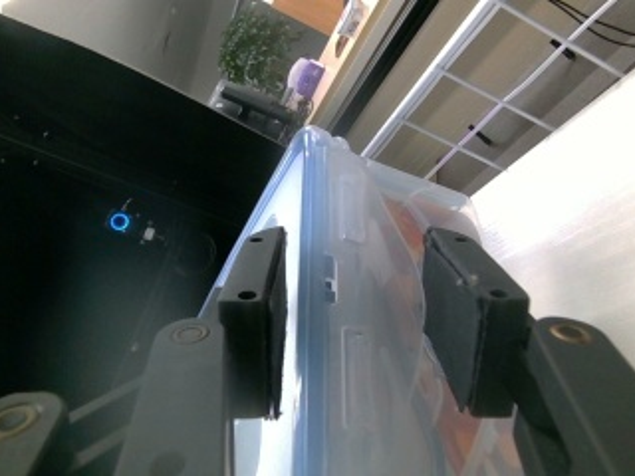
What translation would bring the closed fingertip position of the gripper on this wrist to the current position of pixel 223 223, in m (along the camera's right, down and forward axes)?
(-0.349, -0.060, 1.445)

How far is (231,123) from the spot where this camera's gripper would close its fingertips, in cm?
125.0

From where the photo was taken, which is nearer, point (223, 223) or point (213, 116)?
point (213, 116)

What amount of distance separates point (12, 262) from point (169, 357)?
1.496m

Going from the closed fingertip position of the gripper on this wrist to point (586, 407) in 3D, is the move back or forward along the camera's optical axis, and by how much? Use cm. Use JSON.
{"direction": "back", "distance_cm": 5.6}

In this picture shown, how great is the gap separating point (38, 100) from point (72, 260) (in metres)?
0.496

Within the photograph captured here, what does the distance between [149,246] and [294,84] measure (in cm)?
89.3

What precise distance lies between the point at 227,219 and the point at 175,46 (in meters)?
4.432

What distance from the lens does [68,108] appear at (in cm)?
130.1

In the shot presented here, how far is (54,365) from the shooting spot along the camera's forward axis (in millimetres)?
1190

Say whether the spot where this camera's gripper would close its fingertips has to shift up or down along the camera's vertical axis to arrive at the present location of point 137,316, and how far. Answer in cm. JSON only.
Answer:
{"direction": "down", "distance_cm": 23.9}

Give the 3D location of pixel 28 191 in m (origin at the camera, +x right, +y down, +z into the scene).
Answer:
(-0.935, -0.152, 1.390)

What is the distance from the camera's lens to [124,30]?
15.541 ft

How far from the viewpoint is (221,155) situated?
1.377 metres

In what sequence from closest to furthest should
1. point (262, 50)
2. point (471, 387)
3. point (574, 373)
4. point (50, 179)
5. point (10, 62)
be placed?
1. point (574, 373)
2. point (471, 387)
3. point (10, 62)
4. point (50, 179)
5. point (262, 50)

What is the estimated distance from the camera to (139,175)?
1.460 meters

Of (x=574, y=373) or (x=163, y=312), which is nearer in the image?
(x=574, y=373)

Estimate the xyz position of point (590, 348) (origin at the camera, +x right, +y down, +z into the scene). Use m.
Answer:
(0.043, 0.018, 0.068)

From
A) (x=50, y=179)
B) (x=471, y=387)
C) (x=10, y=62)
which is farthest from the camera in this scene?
(x=50, y=179)

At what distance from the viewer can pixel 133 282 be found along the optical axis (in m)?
1.395

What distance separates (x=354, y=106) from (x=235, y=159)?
0.458 meters

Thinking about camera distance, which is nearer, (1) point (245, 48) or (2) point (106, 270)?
(2) point (106, 270)

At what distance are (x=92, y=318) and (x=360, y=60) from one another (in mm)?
1071

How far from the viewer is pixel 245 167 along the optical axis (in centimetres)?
140.1

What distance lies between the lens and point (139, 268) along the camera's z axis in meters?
1.429

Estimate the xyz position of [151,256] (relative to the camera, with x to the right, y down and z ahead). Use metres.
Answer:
(-0.564, 0.064, 1.469)

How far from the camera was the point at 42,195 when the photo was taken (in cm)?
140.5
